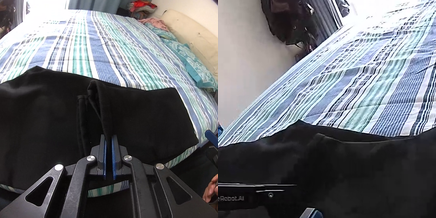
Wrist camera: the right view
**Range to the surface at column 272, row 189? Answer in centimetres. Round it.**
roughly 24 cm

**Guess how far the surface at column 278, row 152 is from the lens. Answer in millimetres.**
roughly 423 mm

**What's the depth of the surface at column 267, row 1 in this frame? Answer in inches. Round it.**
roughly 99 in

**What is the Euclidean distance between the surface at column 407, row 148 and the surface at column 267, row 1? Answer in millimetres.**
roughly 2710 mm

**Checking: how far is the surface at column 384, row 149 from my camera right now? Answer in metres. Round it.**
roughly 0.25 m

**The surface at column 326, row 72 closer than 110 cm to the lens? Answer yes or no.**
yes

